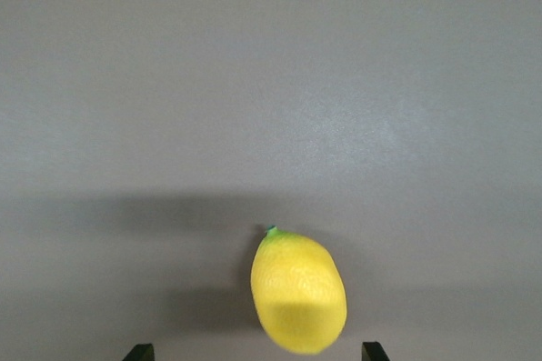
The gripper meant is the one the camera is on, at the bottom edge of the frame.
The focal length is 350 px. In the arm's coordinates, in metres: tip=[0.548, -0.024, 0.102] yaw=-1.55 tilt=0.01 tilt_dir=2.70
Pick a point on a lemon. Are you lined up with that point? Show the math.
Lemon: at (296, 284)
Where the gripper would land: (264, 305)
Offset right in the picture: about 0.019 m
Offset up in the picture: about 0.015 m
Picture right, in the arm's axes = (cos(yaw), sin(yaw)) = (cos(-1.55), sin(-1.55)) = (0.021, -1.000)
Picture up, in the arm's axes = (-sin(yaw), cos(yaw)) = (1.000, 0.021)
Move = offset right * picture right + offset up * picture up = 0.019 * (0.021, -1.000) + 0.015 * (1.000, 0.021) = (0.015, -0.019) m
Goal = tip + move = (0.548, -0.024) + (0.015, -0.019) = (0.563, -0.043) m
Distance to move = sqrt(0.015^2 + (-0.019)^2) = 0.024 m
Lined up (within 0.02 m)? 0.024 >= 0.02, so no
